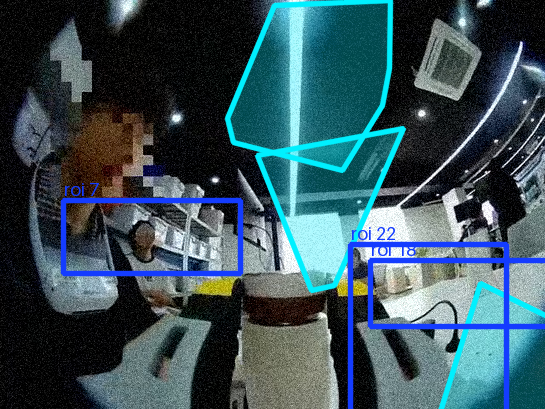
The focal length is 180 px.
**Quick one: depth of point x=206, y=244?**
2.66 metres.

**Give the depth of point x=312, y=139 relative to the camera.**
2.78 metres.

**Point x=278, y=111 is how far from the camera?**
2.24 metres.

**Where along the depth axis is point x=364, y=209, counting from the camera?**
4.82 metres.

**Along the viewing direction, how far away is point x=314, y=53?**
1.49 metres.

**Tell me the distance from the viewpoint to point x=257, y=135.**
2.64 metres.

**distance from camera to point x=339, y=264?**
4.13 metres.

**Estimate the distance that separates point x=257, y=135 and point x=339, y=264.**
3.51 metres.

